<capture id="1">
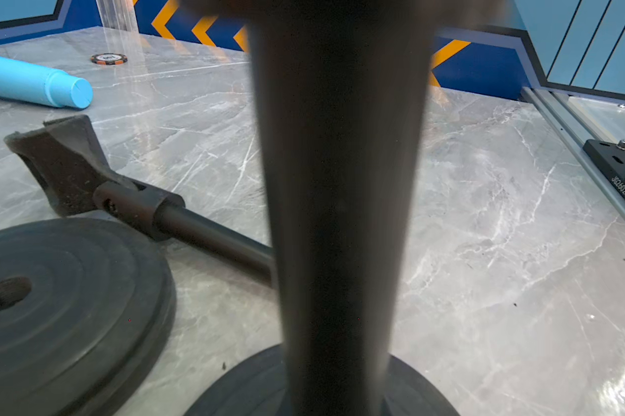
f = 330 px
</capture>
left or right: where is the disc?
left
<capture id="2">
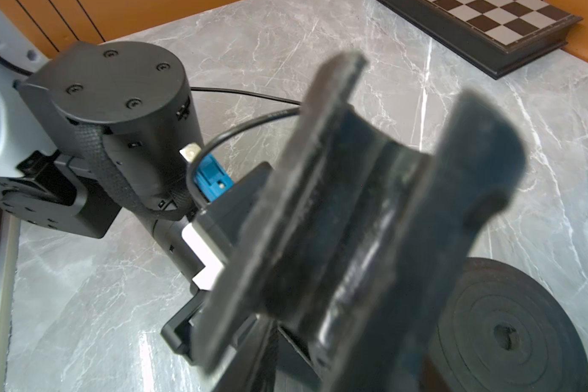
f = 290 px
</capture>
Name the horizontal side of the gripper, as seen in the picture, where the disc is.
right
